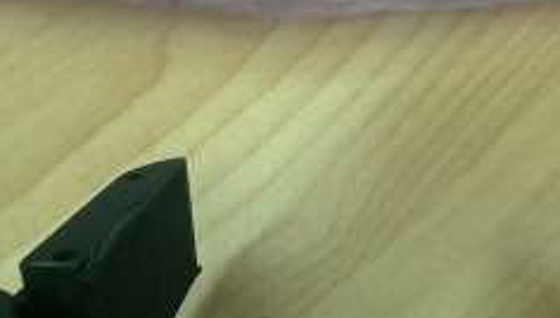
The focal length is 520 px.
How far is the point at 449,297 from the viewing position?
10.3cm

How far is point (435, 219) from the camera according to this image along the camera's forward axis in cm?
11.2

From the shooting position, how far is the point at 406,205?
0.12m

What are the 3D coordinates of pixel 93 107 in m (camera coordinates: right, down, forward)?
(-0.047, -0.013, 0.141)

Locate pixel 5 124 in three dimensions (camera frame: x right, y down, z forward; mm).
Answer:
(-69, -9, 142)

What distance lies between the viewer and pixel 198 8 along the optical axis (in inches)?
6.04

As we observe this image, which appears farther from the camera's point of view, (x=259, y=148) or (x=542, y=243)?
(x=259, y=148)

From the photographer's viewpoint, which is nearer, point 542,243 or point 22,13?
point 542,243

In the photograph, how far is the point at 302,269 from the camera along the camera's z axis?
11.1cm

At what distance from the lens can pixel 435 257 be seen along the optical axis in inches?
4.25

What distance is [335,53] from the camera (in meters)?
0.14

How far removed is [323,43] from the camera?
0.14 m

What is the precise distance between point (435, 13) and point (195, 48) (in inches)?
2.63

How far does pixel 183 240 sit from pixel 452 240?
2.26 inches

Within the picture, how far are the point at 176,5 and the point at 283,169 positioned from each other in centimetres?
6.3

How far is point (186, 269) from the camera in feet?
0.31

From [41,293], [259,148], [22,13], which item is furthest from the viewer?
[22,13]

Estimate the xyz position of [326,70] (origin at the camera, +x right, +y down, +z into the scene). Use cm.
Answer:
(1.3, -2.3, 13.7)

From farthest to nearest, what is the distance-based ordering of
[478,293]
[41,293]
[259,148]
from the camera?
[259,148]
[478,293]
[41,293]

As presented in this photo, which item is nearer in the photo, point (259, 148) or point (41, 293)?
point (41, 293)

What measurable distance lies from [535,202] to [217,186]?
7.4 cm

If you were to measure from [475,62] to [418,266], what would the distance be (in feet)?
0.19

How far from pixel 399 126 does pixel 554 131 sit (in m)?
0.04
